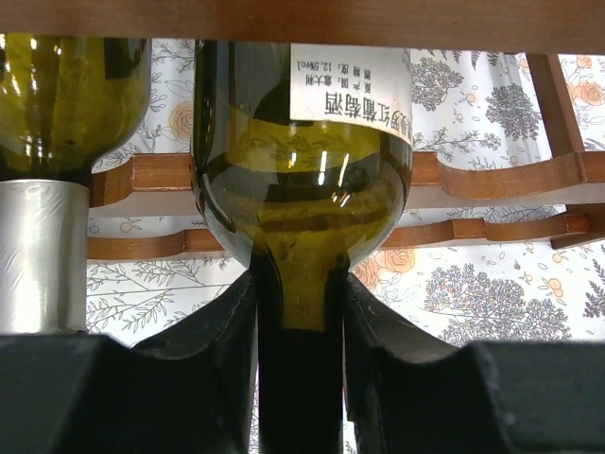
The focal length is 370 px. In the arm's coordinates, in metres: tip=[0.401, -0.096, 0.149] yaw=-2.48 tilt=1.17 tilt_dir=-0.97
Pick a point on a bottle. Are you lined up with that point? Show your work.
Bottle: at (303, 125)
Where the gripper would land if lowered vertically: (299, 278)
Gap right in the picture ≈ -0.007 m
Gap up in the picture ≈ 0.031 m
Picture right, in the arm's axes = (cos(yaw), sin(yaw)) = (cos(-2.48), sin(-2.48)) = (-0.789, -0.614)
Picture up, in the arm's axes = (-sin(yaw), cos(yaw)) = (0.614, -0.789)
Move = gap right × picture right + gap up × picture up = -0.007 × (-0.789, -0.614) + 0.031 × (0.614, -0.789) = (0.025, -0.020) m
Goal = tip + move = (0.401, -0.096) + (0.025, -0.020) = (0.426, -0.116) m
Distance to move = √(0.025² + (-0.020)²) = 0.032 m
Lined up (within 0.02 m)? 0.032 ≥ 0.02, so no
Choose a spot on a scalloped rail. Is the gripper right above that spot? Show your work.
Scalloped rail: at (457, 232)
Where the gripper would land if lowered vertically: (299, 278)
Gap right in the picture ≈ 0.129 m
Gap up in the picture ≈ 0.054 m
Picture right, in the arm's axes = (cos(yaw), sin(yaw)) = (cos(-2.48), sin(-2.48)) = (-0.789, -0.614)
Picture up, in the arm's axes = (-sin(yaw), cos(yaw)) = (0.614, -0.789)
Move = gap right × picture right + gap up × picture up = 0.129 × (-0.789, -0.614) + 0.054 × (0.614, -0.789) = (-0.069, -0.122) m
Goal = tip + move = (0.401, -0.096) + (-0.069, -0.122) = (0.332, -0.218) m
Distance to move = √((-0.069)² + (-0.122)²) = 0.140 m
Lined up (within 0.02 m)? 0.140 ≥ 0.02, so no
